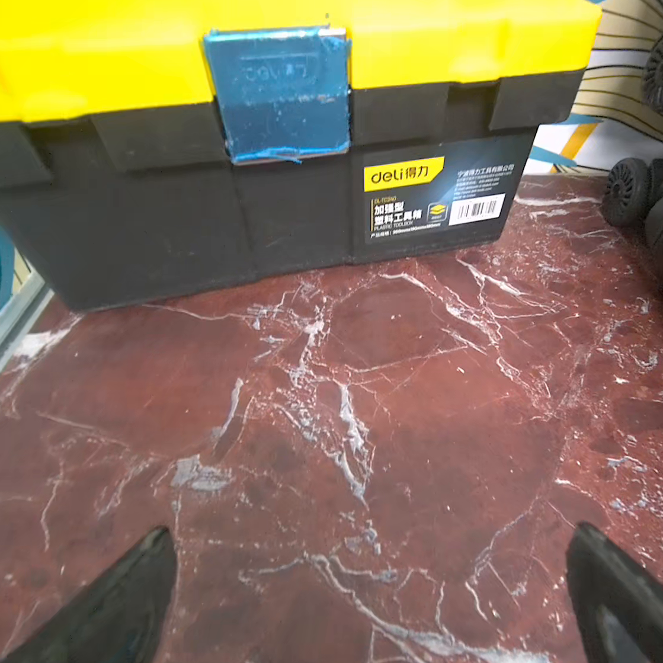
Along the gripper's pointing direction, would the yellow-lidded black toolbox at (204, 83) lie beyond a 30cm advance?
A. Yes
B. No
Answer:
B.
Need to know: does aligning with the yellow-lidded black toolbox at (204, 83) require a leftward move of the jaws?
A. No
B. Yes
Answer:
B.
